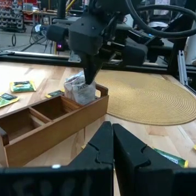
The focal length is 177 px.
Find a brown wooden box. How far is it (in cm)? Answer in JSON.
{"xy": [45, 122], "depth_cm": 30.4}
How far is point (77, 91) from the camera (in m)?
0.37
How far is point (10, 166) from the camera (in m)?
0.25
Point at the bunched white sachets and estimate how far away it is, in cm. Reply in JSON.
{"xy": [77, 90], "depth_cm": 36.5}
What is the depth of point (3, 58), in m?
0.70
